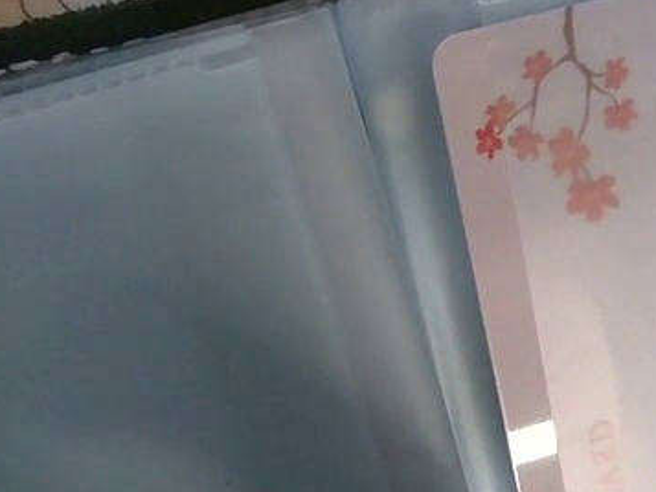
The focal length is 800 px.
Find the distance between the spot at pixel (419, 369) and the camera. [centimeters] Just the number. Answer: 8.9
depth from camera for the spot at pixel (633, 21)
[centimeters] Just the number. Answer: 8.2
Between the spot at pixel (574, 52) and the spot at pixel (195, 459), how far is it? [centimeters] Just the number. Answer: 5.9
